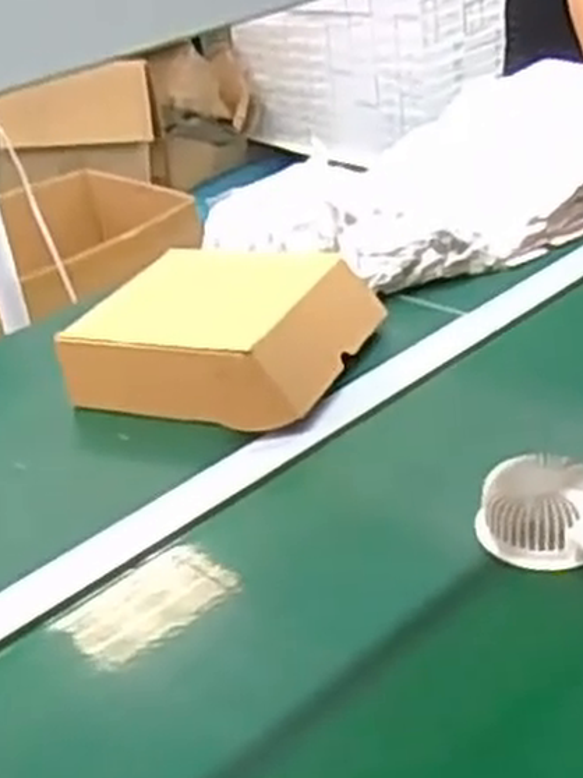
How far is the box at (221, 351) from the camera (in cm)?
100.3
